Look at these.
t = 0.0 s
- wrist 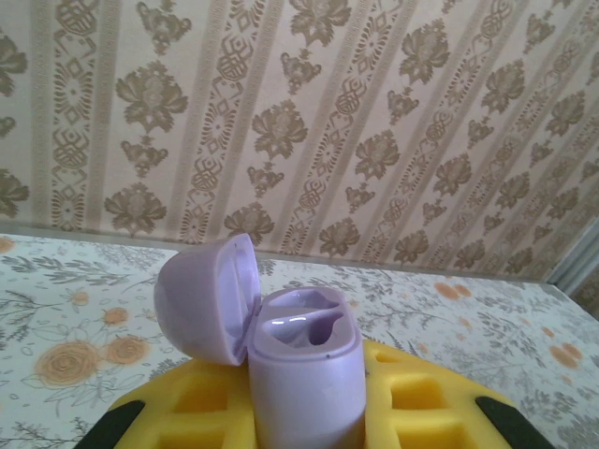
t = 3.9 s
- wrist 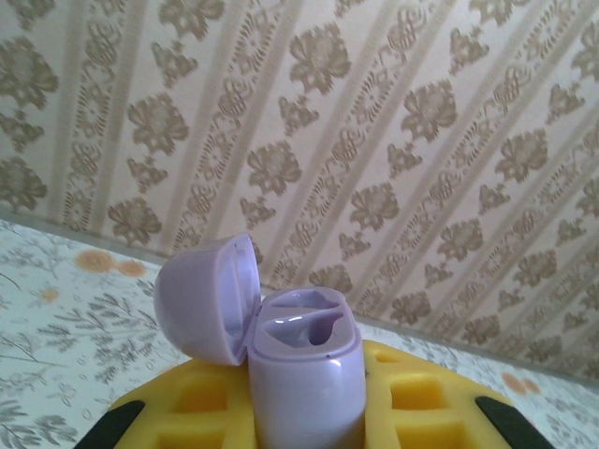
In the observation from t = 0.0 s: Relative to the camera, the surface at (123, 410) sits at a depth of 6cm.
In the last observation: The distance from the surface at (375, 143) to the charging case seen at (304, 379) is 41cm.
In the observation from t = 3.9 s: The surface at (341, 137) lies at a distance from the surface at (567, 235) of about 37cm.
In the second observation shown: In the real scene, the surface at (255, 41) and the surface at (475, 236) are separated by 38cm, point to point.
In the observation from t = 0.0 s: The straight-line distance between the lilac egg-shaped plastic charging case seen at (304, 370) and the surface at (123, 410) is 3cm.
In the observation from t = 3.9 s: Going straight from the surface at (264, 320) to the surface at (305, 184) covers 39cm.
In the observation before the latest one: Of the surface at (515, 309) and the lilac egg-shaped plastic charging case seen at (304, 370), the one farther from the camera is the surface at (515, 309).
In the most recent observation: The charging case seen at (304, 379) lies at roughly 6cm from the camera.
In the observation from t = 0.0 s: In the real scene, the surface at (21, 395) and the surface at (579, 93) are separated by 73cm, point to point.
